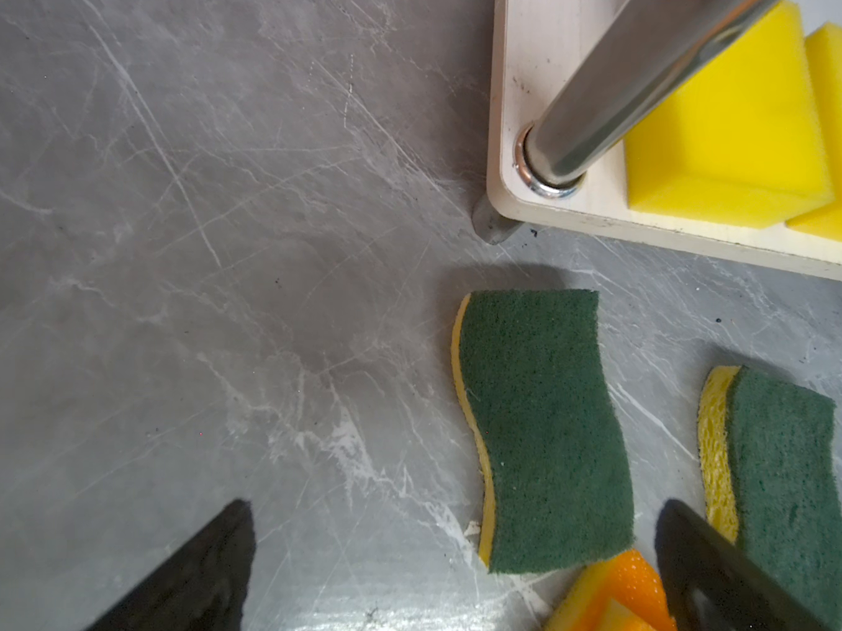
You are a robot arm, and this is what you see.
What's the lateral misalignment of the chrome post relative to the jaws?
A) left: 5.3 centimetres
B) right: 5.3 centimetres
B)
How far forward until the jaws are level with the chrome post?
A) 1.1 centimetres
B) 2.3 centimetres
C) 4.7 centimetres
D) 0.5 centimetres
C)
Vertical offset of the chrome post w.r.t. gripper axis, gripper frame.
A) down: 9.0 centimetres
B) up: 9.0 centimetres
B)
